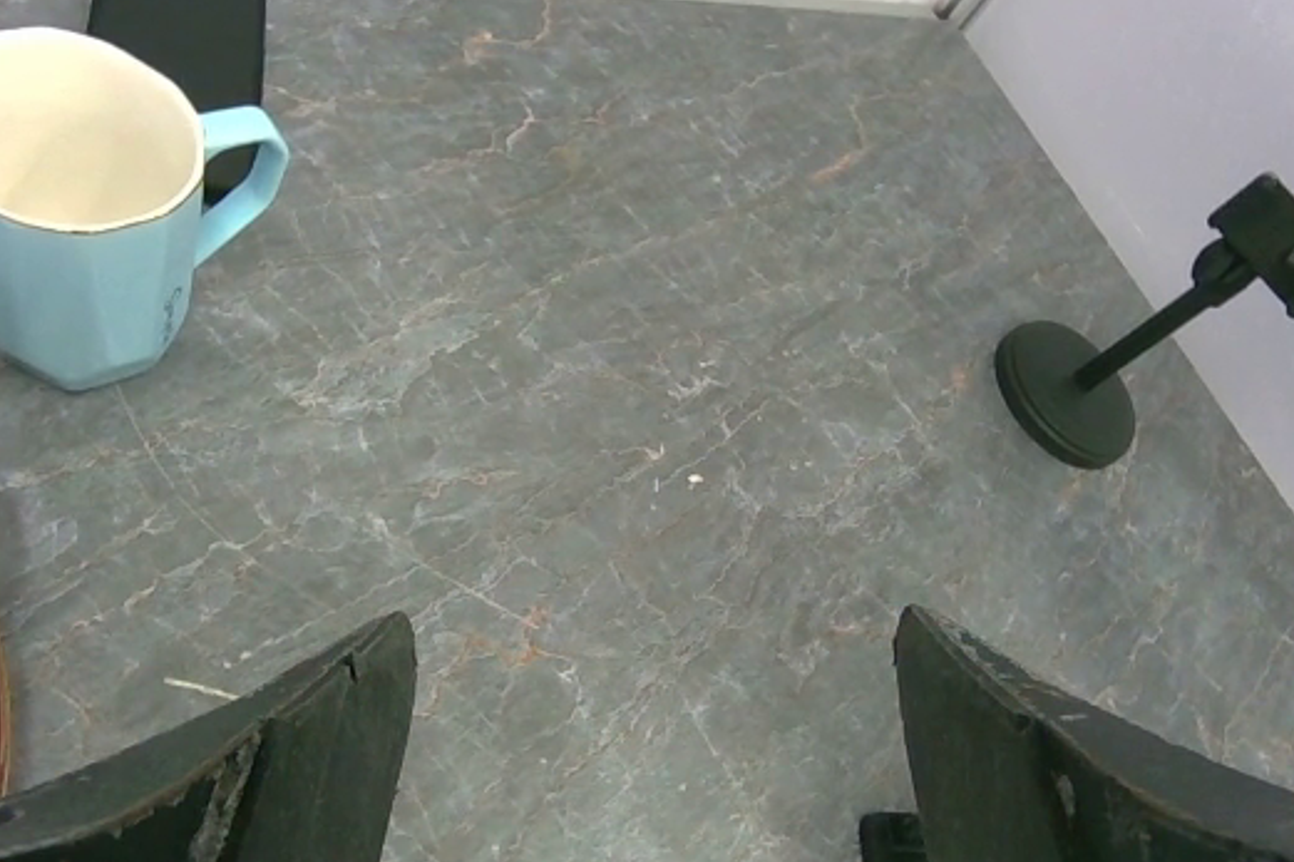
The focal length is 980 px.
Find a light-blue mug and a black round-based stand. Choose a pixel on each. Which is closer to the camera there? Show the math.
Light-blue mug: at (58, 152), depth: about 34.0 cm
Black round-based stand: at (1084, 426), depth: about 64.1 cm
Compare the depths: 34.0 < 64.1
Answer: light-blue mug
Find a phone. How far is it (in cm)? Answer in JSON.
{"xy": [190, 16], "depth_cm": 47.3}
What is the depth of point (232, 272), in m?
0.434
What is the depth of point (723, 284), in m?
0.572
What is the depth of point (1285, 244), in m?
0.506
